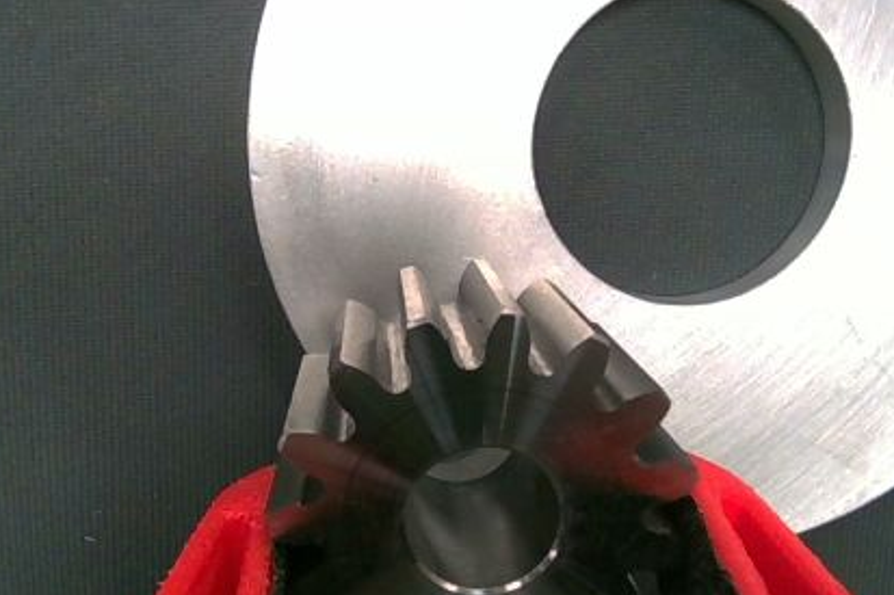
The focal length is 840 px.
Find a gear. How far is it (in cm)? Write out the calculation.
Pixel: (537, 455)
Edges: (284, 432), (671, 545)
Size in pixels = sqrt((671 - 284)**2 + (545 - 432)**2) = 403 px
Physical size ~ 4.0 cm
Depth = focal length * physical size / size in pixels = 840 * 4.0 / 403 = 8.3 cm
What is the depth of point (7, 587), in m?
0.141
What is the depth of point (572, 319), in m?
0.084
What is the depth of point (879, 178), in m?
0.133
